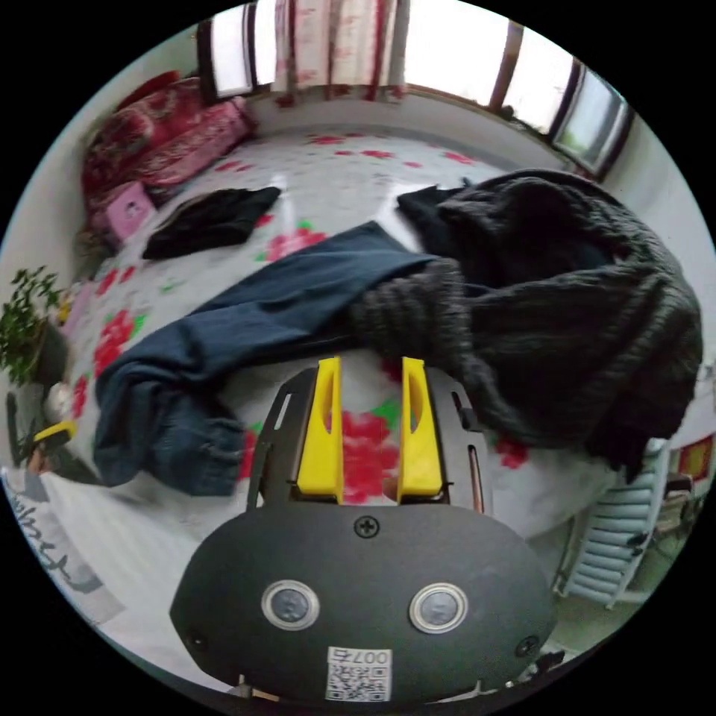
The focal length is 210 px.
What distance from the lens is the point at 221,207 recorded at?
0.47 m

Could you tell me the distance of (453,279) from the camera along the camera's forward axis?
0.854ft

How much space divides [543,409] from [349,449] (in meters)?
0.39

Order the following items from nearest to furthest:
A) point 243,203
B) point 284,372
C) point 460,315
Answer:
point 460,315 → point 284,372 → point 243,203

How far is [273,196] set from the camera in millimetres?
541

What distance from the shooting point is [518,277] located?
354 millimetres

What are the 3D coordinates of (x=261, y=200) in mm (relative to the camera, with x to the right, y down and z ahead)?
(-319, -536, 511)

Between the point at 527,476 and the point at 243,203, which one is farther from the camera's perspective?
the point at 243,203

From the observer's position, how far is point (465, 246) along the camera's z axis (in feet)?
1.44

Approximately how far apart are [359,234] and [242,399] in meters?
0.47

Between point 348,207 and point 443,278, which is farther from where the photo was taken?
point 348,207

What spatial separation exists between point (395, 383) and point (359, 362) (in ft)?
0.23

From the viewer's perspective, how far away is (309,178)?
626 millimetres

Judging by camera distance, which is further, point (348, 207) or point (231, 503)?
point (348, 207)

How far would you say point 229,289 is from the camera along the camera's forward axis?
391mm

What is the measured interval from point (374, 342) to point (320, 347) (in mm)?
95

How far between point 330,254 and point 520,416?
51.6cm

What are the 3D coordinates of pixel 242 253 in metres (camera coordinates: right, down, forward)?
(-0.310, -0.295, 0.460)

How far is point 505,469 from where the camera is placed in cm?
30.5

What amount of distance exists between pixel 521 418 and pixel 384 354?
306 mm

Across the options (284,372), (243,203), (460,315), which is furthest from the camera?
(243,203)

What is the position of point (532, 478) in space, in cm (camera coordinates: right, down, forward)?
(35.1, 22.9, 29.6)

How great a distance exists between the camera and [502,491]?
290 millimetres
